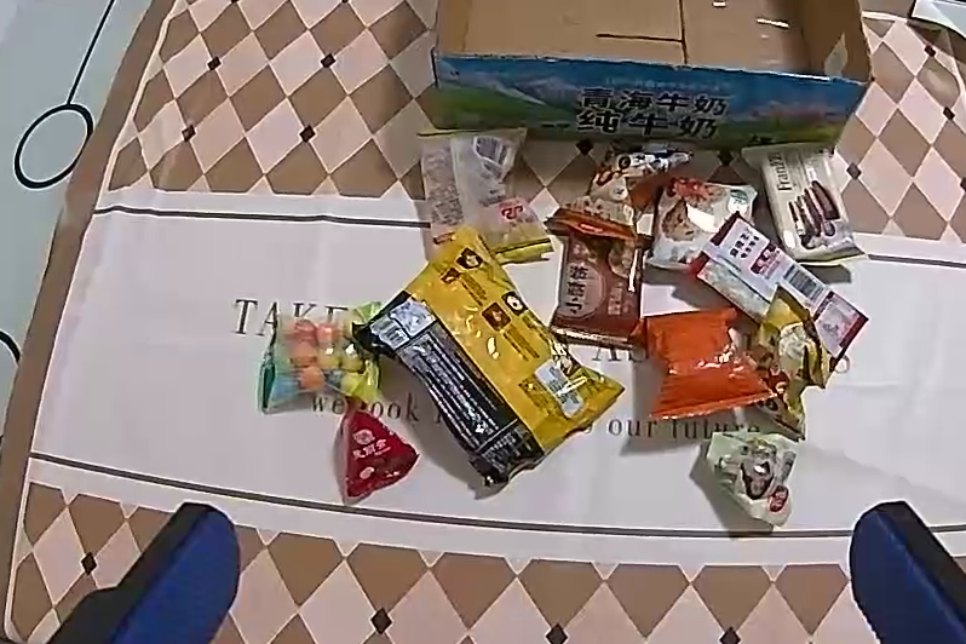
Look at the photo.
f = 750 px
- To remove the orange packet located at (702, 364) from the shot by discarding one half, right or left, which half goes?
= right
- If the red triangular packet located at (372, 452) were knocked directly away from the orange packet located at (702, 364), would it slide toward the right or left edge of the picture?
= left
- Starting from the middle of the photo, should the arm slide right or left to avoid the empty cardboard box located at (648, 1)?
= left
